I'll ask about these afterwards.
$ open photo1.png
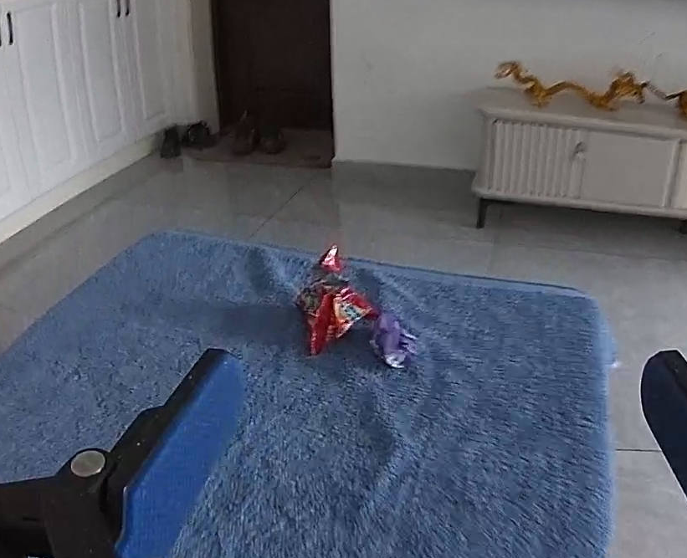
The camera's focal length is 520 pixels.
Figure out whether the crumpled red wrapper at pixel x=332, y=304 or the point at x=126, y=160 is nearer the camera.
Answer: The crumpled red wrapper at pixel x=332, y=304
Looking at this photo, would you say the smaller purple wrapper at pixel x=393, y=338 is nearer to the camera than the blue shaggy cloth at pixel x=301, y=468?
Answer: No
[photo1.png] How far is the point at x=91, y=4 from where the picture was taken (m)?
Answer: ~1.88 meters
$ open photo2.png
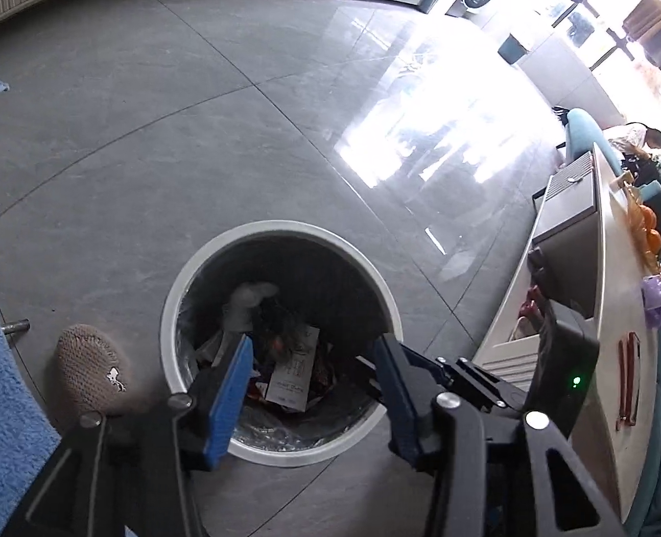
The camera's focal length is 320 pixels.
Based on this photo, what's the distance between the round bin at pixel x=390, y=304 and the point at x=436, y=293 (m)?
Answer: ~0.45 meters
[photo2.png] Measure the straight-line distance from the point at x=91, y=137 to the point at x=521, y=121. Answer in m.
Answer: ~2.21 meters
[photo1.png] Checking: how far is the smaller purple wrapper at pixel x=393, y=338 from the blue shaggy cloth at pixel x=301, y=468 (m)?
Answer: ~0.14 meters
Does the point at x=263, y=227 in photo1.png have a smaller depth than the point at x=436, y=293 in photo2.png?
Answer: No
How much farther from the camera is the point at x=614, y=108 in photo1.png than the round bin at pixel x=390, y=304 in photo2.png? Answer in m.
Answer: 1.06 meters
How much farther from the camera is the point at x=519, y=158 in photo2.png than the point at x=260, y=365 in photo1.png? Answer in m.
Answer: 0.86 meters
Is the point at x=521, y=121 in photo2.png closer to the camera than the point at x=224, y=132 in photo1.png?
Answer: Yes
